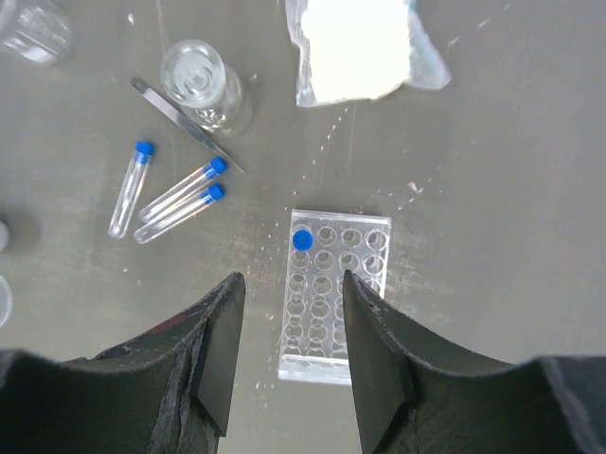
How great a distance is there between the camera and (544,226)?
31.0 cm

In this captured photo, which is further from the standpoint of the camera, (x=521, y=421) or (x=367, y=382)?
(x=367, y=382)

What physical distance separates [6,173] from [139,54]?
155 mm

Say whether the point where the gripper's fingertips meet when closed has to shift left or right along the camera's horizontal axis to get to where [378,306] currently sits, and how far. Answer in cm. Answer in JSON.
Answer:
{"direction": "right", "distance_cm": 2.5}

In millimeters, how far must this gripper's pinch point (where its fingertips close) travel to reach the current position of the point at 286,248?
168

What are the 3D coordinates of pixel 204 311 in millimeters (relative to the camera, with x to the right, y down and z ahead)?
(-27, 22, 101)

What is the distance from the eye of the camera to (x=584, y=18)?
296mm

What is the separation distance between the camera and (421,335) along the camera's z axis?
87 mm

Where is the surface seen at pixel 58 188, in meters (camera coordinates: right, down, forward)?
(-0.211, -0.036, 0.317)

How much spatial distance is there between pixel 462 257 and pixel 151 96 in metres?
0.295

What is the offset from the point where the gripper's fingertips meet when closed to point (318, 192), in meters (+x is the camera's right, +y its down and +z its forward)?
(0.017, -0.052, 0.163)

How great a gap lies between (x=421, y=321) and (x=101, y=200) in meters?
0.294

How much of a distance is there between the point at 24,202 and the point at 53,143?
0.058m

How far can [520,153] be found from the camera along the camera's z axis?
306 millimetres

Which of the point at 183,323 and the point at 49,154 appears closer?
the point at 183,323

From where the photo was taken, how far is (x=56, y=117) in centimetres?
31.2

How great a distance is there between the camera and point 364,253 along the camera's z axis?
31.5cm

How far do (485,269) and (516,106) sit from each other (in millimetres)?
137

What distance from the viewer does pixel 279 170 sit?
0.311 metres

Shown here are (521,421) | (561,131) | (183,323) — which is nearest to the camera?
(521,421)

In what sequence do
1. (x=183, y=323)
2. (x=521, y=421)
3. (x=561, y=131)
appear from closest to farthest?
(x=521, y=421) → (x=183, y=323) → (x=561, y=131)

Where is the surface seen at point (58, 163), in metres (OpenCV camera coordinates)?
(-0.210, -0.058, 0.315)

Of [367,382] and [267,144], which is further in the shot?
[267,144]

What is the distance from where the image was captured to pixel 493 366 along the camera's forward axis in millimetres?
67

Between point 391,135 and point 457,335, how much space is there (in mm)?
180

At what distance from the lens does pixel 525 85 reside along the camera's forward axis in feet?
0.989

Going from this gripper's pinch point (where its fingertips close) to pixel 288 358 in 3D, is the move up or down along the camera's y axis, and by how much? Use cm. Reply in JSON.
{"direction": "down", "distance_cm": 9.2}
